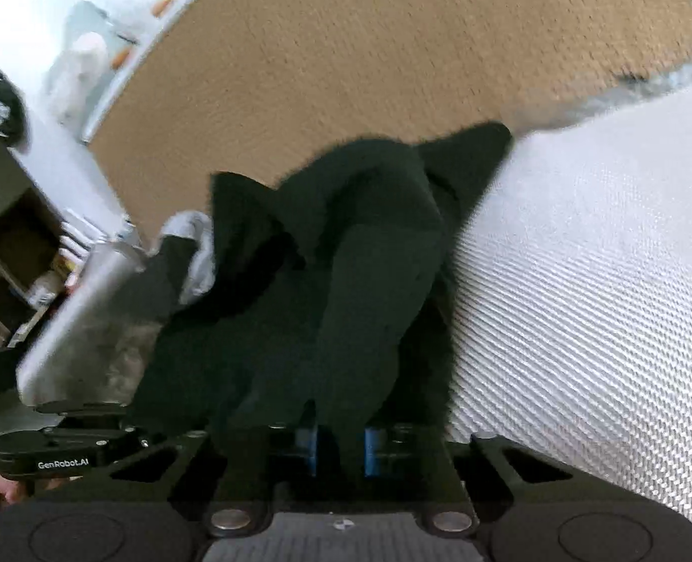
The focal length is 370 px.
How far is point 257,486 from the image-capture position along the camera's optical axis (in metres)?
0.061

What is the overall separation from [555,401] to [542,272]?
89 millimetres

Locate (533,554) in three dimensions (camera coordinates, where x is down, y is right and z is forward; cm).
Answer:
(4.1, 2.9, 4.0)

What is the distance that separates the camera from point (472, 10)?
0.314 m

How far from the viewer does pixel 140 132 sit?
0.590 m

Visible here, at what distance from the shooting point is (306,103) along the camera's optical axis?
1.487ft

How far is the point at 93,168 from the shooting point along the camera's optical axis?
725 mm

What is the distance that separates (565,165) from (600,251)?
0.363 feet

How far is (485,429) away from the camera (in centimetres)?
16.2

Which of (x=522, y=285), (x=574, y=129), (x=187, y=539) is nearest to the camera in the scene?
(x=187, y=539)

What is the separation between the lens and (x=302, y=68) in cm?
43.0

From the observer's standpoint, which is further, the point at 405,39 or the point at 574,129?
the point at 405,39

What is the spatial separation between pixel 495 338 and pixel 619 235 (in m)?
0.109

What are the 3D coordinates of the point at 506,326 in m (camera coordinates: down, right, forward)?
(0.024, 0.092, 0.199)

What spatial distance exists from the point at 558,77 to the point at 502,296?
0.271 meters

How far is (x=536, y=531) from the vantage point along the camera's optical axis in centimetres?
4.5

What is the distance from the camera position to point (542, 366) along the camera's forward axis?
166 mm

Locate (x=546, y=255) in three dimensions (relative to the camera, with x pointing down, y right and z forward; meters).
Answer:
(-0.019, 0.129, 0.216)

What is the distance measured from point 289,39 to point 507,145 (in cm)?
30.4

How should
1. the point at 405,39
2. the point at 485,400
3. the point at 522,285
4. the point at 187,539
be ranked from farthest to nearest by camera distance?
the point at 405,39 → the point at 522,285 → the point at 485,400 → the point at 187,539

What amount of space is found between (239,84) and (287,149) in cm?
12.7

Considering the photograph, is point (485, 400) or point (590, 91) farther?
point (590, 91)

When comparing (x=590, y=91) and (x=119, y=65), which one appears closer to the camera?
(x=590, y=91)
